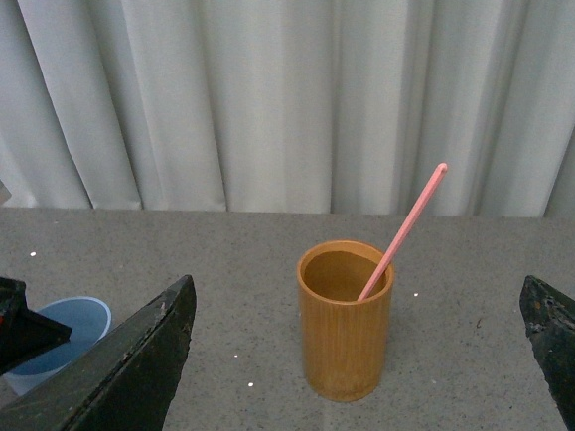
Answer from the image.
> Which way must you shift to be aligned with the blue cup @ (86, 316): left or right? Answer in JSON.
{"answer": "left"}
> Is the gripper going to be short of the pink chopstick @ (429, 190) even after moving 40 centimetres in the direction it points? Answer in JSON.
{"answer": false}
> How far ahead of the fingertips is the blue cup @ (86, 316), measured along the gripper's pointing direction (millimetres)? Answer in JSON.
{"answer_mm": 167}
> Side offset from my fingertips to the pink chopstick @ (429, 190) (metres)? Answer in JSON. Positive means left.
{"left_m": -0.07}
